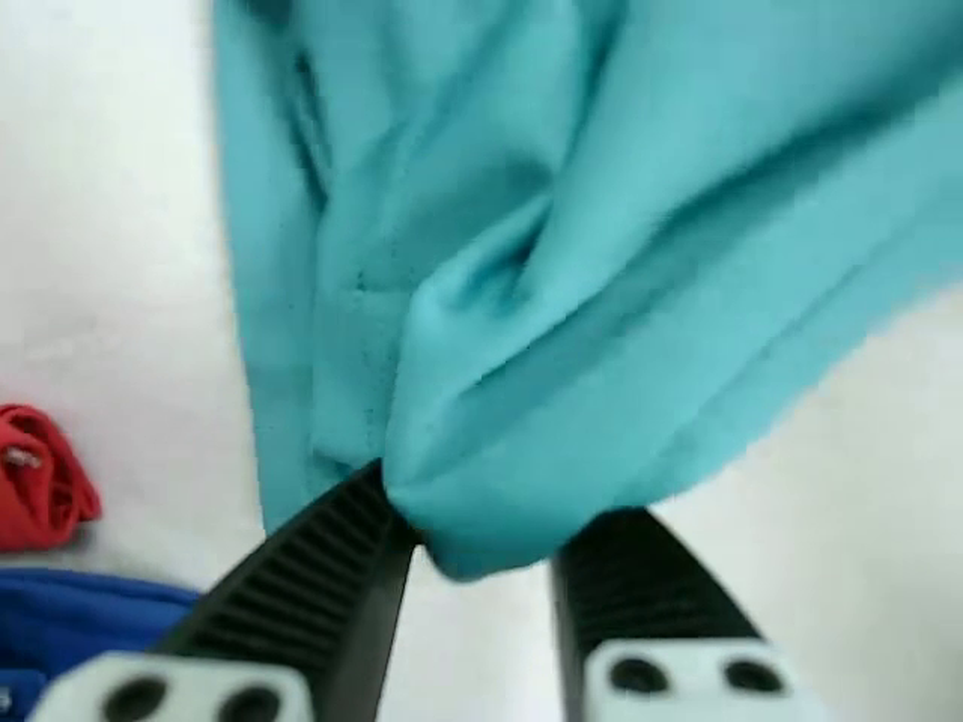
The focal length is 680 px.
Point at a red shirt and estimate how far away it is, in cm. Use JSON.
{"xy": [36, 482], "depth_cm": 14.1}
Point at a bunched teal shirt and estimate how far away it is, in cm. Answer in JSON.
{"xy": [604, 269], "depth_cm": 12.0}
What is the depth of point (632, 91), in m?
0.121
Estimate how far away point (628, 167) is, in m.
0.120
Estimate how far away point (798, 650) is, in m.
0.168
